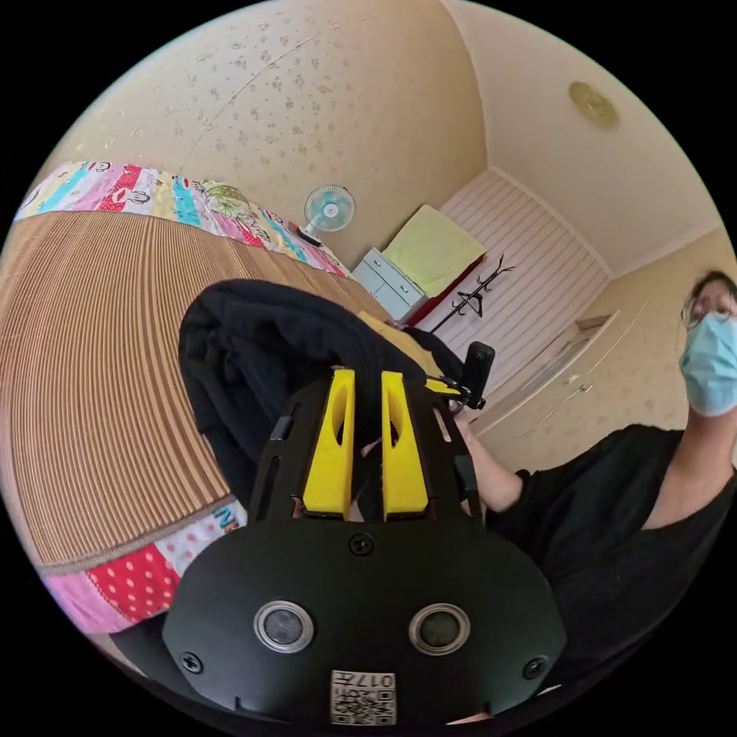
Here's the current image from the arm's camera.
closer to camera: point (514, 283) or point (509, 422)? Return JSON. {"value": "point (509, 422)"}
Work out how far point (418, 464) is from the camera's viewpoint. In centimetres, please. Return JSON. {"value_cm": 7}
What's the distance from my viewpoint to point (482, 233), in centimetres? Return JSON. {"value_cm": 241}
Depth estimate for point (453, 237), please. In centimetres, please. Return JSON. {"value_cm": 225}
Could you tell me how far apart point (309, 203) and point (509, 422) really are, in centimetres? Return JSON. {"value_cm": 252}
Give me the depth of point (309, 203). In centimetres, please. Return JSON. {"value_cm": 133}
